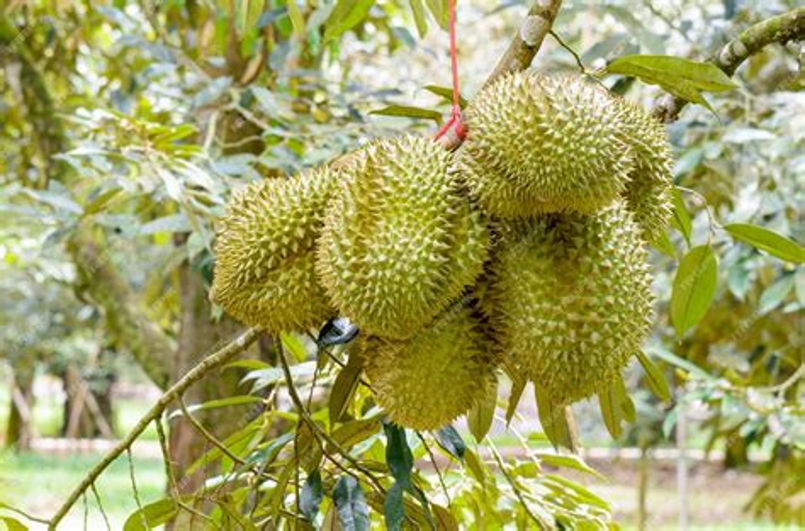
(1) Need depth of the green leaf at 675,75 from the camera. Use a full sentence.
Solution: From the lens, the green leaf at 675,75 is about 1.91 meters away.
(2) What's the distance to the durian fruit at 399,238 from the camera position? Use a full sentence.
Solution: By my estimate, the durian fruit at 399,238 is 1.83 meters from the camera.
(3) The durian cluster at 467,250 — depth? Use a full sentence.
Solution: From the viewpoint of this photo, the durian cluster at 467,250 is 1.83 meters away.
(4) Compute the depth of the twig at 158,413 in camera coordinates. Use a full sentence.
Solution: Seen from the camera, the twig at 158,413 lies at a depth of 1.94 meters.
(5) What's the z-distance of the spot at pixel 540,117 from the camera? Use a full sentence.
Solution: Relative to the camera, the spot at pixel 540,117 sits at a depth of 1.83 meters.
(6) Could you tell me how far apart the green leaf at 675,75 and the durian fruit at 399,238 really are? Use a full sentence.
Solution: A straight line from the green leaf at 675,75 to the durian fruit at 399,238 would be 0.40 meters long.
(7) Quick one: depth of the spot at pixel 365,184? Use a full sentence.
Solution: Relative to the camera, the spot at pixel 365,184 sits at a depth of 1.88 meters.
